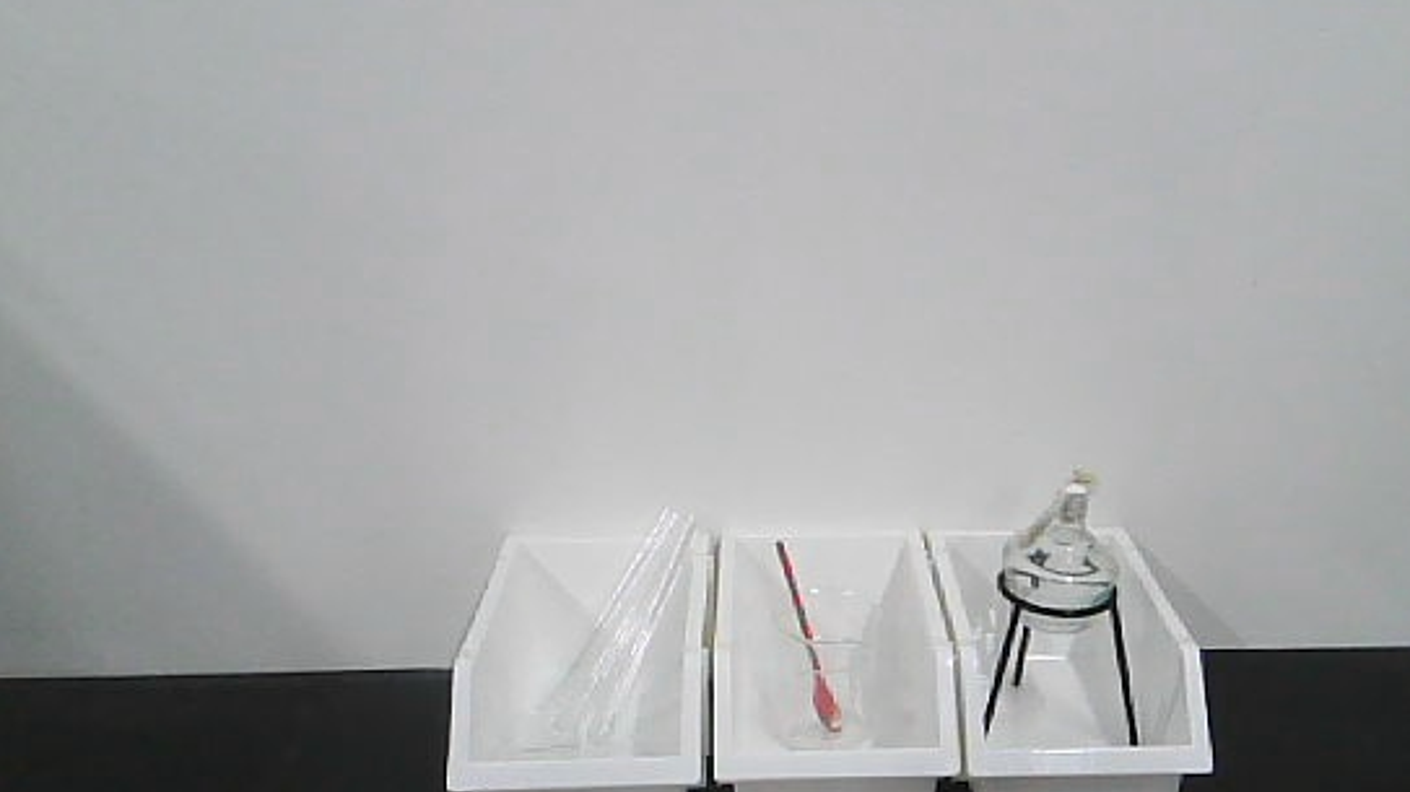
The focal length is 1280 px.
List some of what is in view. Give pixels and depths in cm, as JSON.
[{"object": "glass alcohol lamp", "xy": [1060, 546], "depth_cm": 85.1}, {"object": "glass beaker in bin", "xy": [821, 679], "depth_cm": 92.7}, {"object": "clear glass tubes", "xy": [632, 629], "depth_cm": 97.0}, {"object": "red stirring rod", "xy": [824, 694], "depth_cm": 92.8}]
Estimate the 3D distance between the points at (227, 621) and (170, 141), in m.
0.362
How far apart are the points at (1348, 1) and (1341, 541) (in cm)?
40.0
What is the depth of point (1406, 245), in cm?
91.8
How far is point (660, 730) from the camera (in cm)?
92.8
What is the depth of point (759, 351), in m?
0.924
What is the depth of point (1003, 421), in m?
0.948
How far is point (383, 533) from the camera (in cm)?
96.6
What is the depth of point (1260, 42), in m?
0.856
